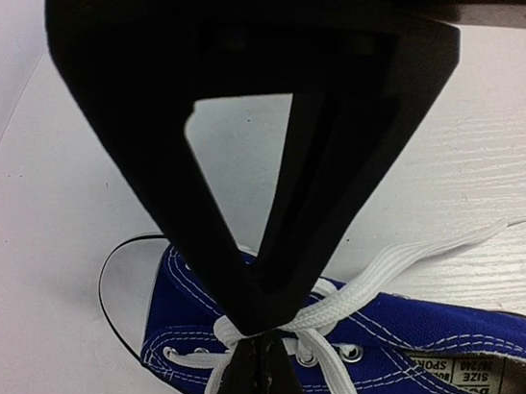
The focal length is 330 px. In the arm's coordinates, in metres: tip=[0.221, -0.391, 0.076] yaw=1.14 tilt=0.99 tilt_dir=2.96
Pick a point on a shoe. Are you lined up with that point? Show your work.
Shoe: at (359, 331)
Going straight down, the gripper lands at: (316, 334)
Gap right in the picture ≈ 0.027 m
Gap up in the picture ≈ 0.000 m
Picture right, in the arm's axes = (cos(yaw), sin(yaw)) = (cos(1.14), sin(1.14)) = (0.418, 0.909)
Picture up, in the arm's axes = (-sin(yaw), cos(yaw)) = (-0.909, 0.418)
Move = gap right × picture right + gap up × picture up = 0.027 × (0.418, 0.909) + 0.000 × (-0.909, 0.418) = (0.011, 0.025) m
Goal = tip + move = (0.221, -0.391) + (0.011, 0.025) = (0.232, -0.366) m
Length of the move = √(0.011² + 0.025²) = 0.027 m
Lined up (within 0.02 m)? 0.027 ≥ 0.02, so no
